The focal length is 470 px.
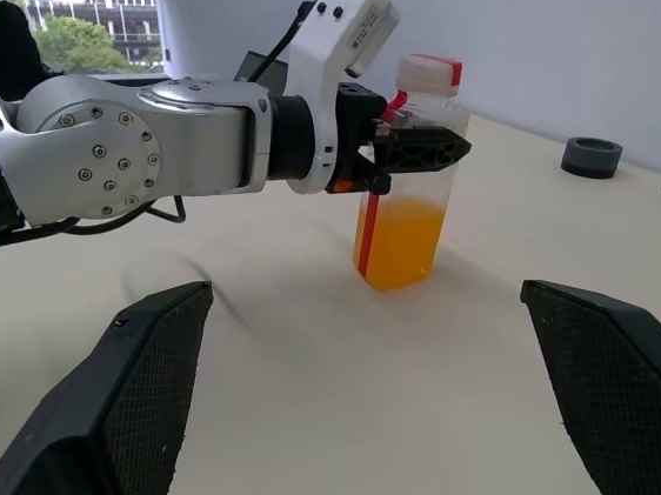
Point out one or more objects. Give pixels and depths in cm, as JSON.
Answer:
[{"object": "orange drink", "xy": [402, 242], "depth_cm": 32.6}, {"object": "bottle", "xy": [422, 118], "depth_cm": 27.7}]

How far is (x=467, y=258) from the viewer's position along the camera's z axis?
384mm

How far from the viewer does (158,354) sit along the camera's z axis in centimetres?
7.2

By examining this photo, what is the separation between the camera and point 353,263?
1.211ft

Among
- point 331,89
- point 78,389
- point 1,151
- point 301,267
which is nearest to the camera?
point 78,389

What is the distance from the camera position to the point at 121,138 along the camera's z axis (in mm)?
209

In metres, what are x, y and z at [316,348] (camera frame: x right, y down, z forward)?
(-0.008, 0.061, 0.280)

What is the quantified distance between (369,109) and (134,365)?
23.6 cm

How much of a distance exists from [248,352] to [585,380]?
8.65 inches

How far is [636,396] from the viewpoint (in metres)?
0.068

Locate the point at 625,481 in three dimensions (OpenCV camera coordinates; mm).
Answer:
(45, 36, 70)

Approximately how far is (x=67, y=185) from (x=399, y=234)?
0.204m

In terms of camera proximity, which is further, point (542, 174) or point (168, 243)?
point (542, 174)

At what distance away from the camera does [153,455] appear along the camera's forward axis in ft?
0.227

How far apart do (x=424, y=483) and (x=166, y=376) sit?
0.169 m

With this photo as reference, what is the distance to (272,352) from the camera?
27.6 cm

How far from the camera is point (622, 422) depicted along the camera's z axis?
0.071 metres

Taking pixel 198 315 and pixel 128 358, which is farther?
pixel 198 315
